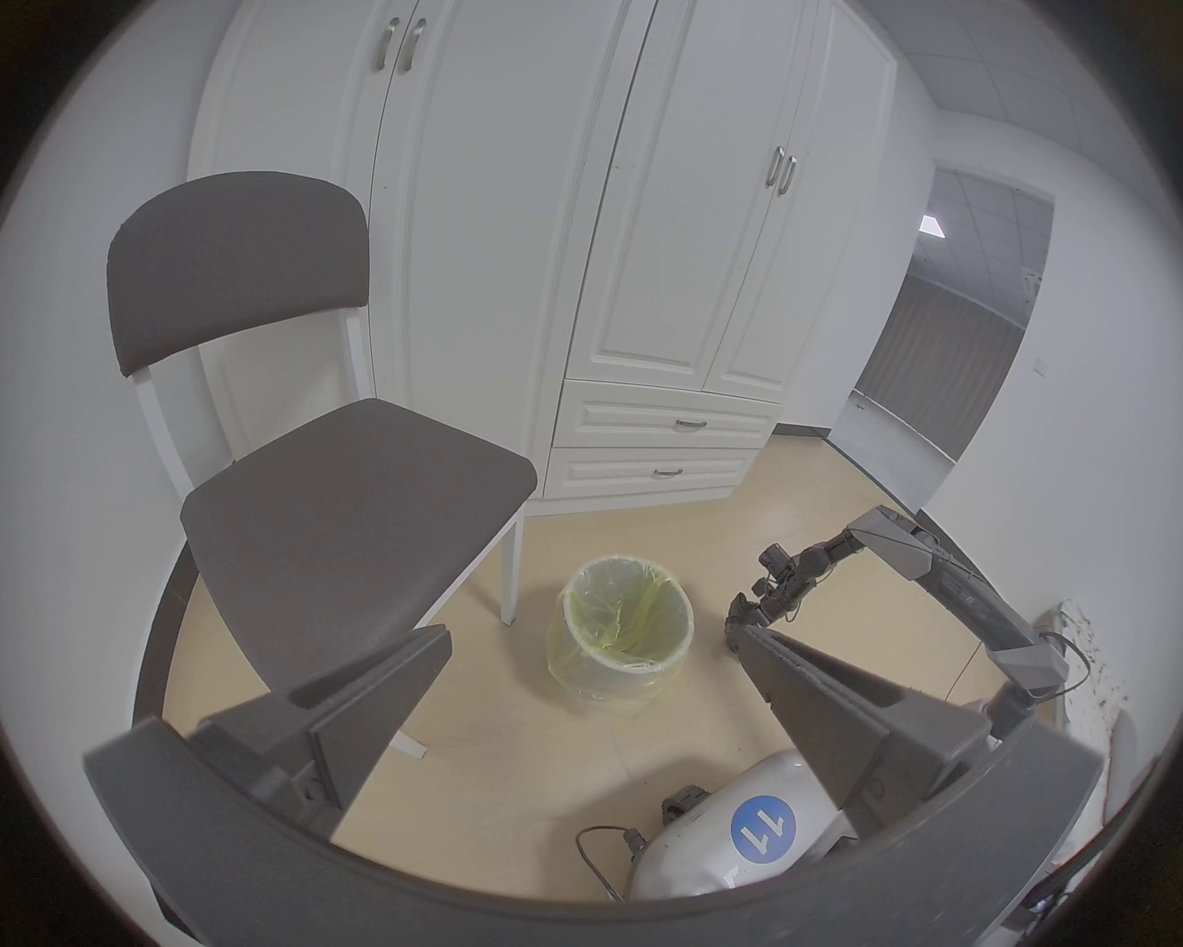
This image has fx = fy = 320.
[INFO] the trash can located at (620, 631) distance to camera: 63 cm
